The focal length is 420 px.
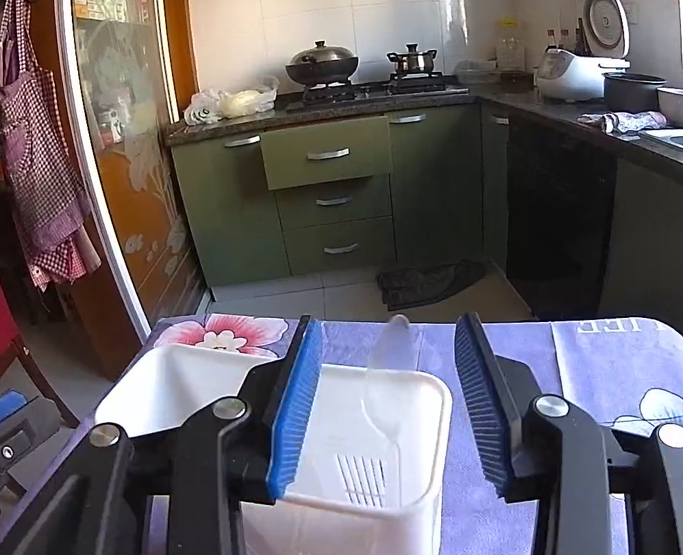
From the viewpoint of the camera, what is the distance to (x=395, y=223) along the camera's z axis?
1752mm

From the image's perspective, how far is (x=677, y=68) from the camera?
0.939 meters

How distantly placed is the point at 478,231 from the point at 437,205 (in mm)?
239

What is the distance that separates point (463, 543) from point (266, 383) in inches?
8.53

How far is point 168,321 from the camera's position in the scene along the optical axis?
0.517 m

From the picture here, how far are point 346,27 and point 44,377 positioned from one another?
201.8 cm

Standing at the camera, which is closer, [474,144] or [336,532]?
[336,532]

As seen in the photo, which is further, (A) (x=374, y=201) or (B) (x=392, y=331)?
(A) (x=374, y=201)

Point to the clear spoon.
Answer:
(394, 357)

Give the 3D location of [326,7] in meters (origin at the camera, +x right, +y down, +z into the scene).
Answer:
(-0.102, -1.309, 1.769)

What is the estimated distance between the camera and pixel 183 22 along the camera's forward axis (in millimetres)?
1689

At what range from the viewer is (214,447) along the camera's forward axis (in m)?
0.073

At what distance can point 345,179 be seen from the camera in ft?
5.089

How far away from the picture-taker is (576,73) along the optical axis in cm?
105.0

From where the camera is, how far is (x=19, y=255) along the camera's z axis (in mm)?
1806

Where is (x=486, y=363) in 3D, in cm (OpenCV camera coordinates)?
(3.4, 2.1, 9.4)

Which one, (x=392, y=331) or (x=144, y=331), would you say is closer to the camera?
(x=392, y=331)

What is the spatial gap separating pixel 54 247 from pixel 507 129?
151.5cm

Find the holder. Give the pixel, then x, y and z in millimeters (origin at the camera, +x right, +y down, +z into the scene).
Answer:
(359, 542), at (4, 94, 128)
